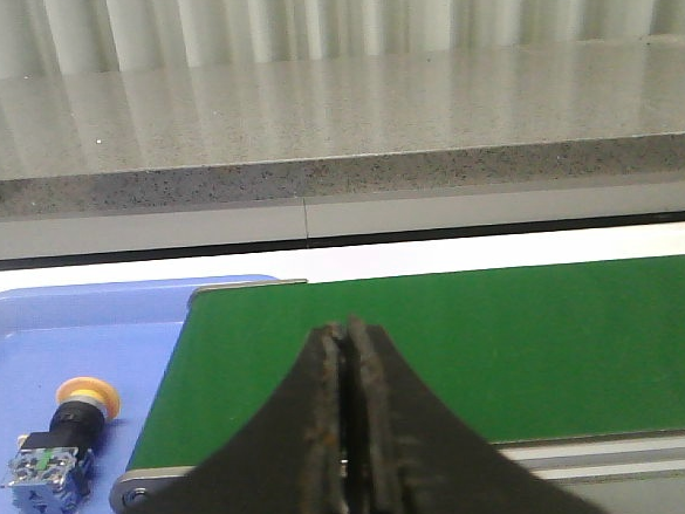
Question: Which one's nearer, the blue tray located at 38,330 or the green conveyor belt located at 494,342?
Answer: green conveyor belt

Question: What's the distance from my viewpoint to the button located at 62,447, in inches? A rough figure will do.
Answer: 13

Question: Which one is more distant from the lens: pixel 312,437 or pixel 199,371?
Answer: pixel 199,371

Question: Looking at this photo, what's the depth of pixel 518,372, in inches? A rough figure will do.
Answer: 12

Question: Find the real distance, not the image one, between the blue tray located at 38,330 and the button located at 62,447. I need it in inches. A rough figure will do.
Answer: 7

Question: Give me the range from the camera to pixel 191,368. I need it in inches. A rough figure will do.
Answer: 13

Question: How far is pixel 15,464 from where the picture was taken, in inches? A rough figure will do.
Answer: 12

